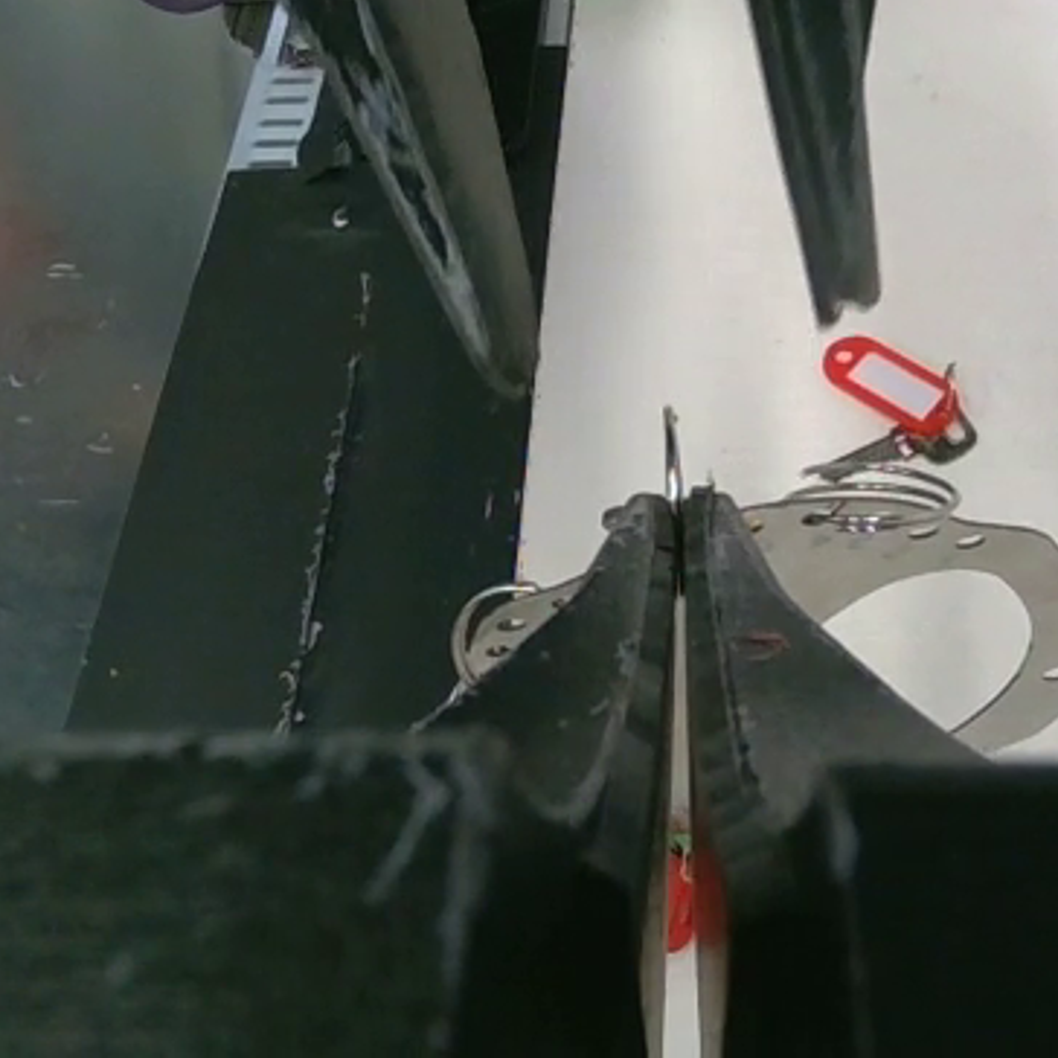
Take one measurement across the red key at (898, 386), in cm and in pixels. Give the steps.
True span ≈ 5.0 cm
Edges: (834, 344), (955, 423)
Span in pixels = √((955 − 834)² + (423 − 344)²) = 145 px
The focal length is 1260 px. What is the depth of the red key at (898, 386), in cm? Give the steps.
Depth = focal length × true span / span in pixels = 1260 × 5.0 / 145 = 43.4 cm
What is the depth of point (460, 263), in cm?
14.5
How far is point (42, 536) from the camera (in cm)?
40.8
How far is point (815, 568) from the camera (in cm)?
40.1
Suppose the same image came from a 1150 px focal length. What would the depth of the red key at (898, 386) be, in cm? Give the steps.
Depth = focal length × true span / span in pixels = 1150 × 5.0 / 145 = 39.7 cm
